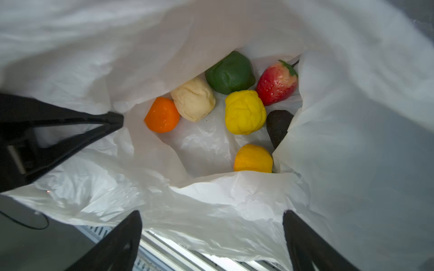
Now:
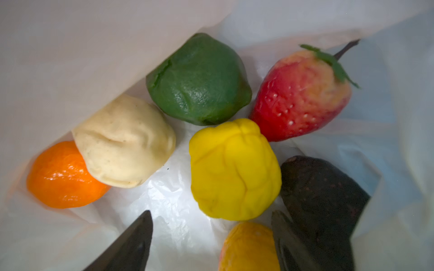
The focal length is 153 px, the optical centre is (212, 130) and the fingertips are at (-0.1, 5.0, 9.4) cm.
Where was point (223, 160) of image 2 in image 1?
[242, 102]
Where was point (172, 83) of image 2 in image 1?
[222, 70]
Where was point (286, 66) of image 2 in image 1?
[270, 68]
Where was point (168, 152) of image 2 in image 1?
[213, 105]
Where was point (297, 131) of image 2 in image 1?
[275, 98]
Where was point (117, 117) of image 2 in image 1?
[197, 83]
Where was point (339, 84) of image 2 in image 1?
[291, 76]
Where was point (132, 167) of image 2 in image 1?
[201, 106]
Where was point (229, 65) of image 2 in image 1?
[246, 65]
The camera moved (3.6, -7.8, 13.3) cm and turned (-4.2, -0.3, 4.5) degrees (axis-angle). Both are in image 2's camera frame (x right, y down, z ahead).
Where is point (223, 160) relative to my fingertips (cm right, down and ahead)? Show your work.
Match in image 1: (242, 102)
Lens distortion: small, but non-square pixels can throw off triangulation
Estimated depth ≈ 9.6 cm
Right of the camera ≈ 0.7 cm
Down from the camera ≈ 1.7 cm
Offset = (right, down, depth) − fingertips = (0.7, 1.7, 9.6) − (-0.1, 5.0, 9.4) = (0.8, -3.3, 0.2) cm
Would the fingertips close on that exact spot? no
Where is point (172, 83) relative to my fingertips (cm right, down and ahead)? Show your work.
Match in image 1: (222, 70)
Lens distortion: small
Corrected for the turn = (222, 70) rotated by (4.2, 0.3, -4.5) degrees = (218, 56)
Disparity in x = 218 − 172 = 46 px
Pixels from centre = 218 − 212 = 6 px
Depth = (focal length × move right − pixels from centre × move ahead) ÷ disparity = (153 × 3.6 − 6 × 13.3) ÷ 46 = (550.8 − 79.8) ÷ 46 = 471 ÷ 46 = 10.2 cm
Right of the camera = (x − centre x) × depth ÷ focal length = (172 − 212) × 10.2 ÷ 153 = -2.7 cm
Down from the camera = (y − centre y) × depth ÷ focal length = (83 − 130) × 10.2 ÷ 153 = -3.1 cm
Offset = (right, down, depth) − fingertips = (-2.7, -3.1, 10.2) − (-0.1, 5.0, 9.4) = (-2.6, -8.1, 0.8) cm
Would the fingertips close on that exact spot? no
